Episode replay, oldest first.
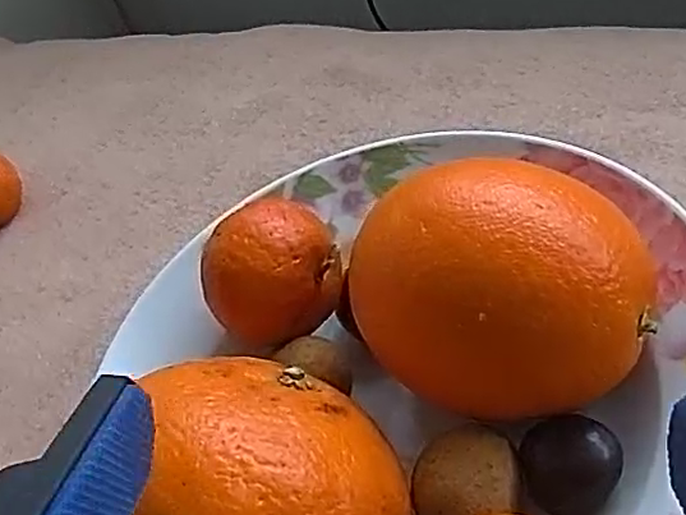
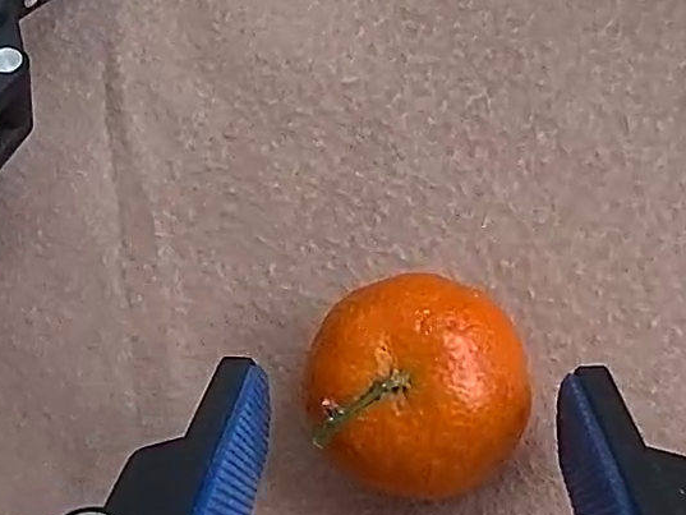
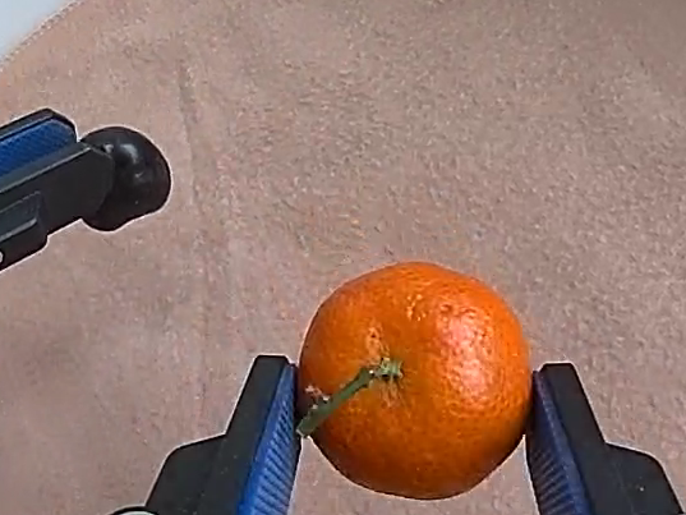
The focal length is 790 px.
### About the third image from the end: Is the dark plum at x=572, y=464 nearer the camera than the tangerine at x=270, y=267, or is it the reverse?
the dark plum

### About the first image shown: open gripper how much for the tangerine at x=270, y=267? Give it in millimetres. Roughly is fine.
roughly 40 millimetres

